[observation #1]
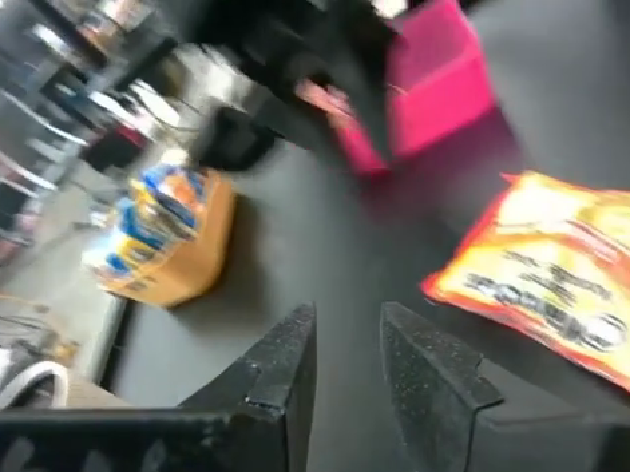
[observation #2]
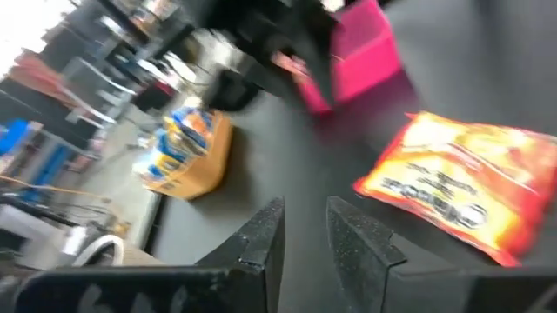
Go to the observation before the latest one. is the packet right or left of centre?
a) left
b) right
b) right
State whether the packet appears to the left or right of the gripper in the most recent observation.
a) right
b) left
a) right
